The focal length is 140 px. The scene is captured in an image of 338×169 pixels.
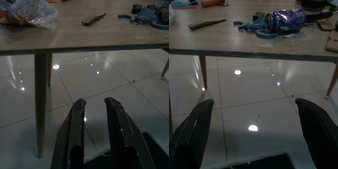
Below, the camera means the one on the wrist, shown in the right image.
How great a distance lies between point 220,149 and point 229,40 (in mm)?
717

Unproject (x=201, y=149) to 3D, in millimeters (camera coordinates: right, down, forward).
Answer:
(-28, 35, 75)

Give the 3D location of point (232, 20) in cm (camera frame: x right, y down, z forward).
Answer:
(-8.0, -23.8, 53.0)

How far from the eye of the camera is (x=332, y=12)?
0.626m

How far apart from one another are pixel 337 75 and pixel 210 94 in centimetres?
99.3

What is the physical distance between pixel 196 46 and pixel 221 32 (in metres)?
0.108

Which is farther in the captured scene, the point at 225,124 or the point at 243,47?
the point at 225,124

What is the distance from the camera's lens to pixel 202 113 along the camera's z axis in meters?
0.085

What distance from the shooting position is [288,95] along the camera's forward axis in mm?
1246

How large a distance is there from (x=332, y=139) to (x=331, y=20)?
0.585 metres

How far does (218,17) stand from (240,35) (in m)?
0.159

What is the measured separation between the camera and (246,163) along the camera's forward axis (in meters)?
0.826

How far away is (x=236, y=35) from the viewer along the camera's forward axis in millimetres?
439

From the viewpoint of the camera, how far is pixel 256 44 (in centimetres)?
39.6

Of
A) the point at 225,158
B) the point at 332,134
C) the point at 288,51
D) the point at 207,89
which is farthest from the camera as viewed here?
the point at 207,89

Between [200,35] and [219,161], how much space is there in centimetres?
71.9

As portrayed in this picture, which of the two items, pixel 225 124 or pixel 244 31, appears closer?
pixel 244 31

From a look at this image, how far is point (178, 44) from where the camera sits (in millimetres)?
397

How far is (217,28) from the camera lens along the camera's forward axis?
0.479 meters

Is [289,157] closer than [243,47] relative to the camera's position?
No

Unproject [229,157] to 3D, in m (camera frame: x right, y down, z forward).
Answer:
(-0.144, 0.433, 0.848)

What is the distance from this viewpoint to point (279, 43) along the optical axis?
1.318 ft

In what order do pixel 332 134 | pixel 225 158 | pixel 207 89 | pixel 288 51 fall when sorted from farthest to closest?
pixel 207 89, pixel 225 158, pixel 288 51, pixel 332 134
